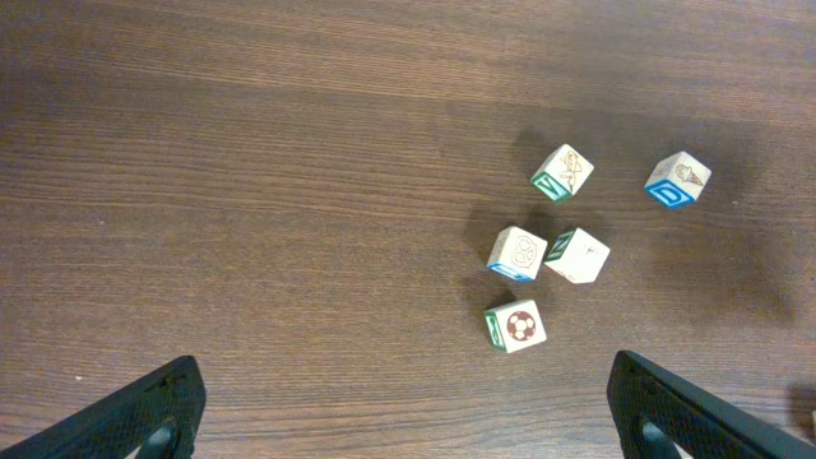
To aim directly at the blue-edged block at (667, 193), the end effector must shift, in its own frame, down.
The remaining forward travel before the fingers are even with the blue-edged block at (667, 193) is 0.25 meters.
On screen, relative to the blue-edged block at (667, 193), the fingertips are lower.
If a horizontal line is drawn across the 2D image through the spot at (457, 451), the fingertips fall above it.
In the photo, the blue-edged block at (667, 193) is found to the right of the gripper.
